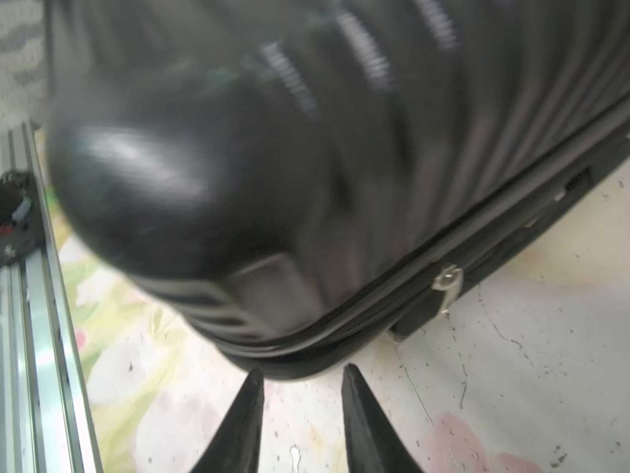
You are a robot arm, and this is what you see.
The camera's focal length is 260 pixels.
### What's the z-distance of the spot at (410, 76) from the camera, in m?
0.062 m

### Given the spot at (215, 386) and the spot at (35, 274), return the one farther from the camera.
the spot at (35, 274)

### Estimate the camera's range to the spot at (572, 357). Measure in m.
0.209 m

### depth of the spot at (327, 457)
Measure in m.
0.199 m

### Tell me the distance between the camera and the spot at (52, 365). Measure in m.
0.266 m

